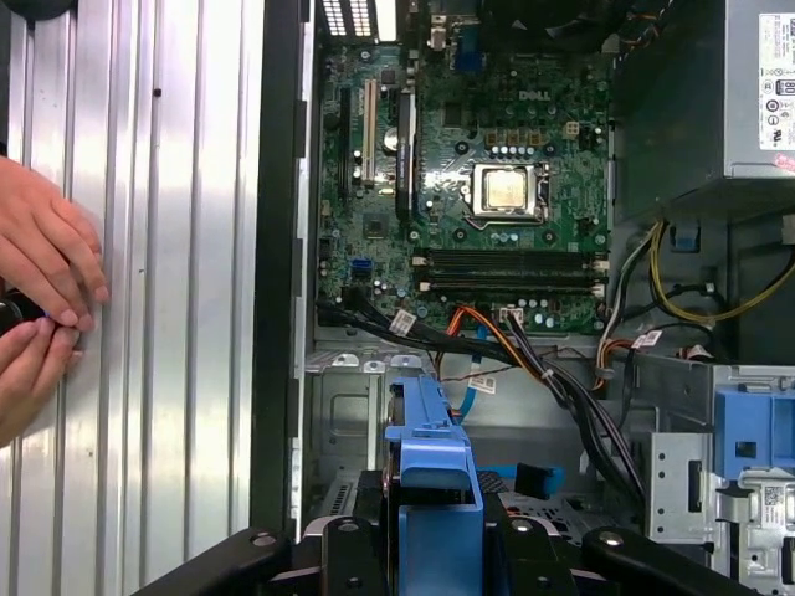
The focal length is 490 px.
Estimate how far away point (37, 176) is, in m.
0.440
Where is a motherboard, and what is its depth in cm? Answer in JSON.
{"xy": [465, 162], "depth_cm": 42.2}
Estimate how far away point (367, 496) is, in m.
0.134
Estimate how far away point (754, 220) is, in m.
0.393
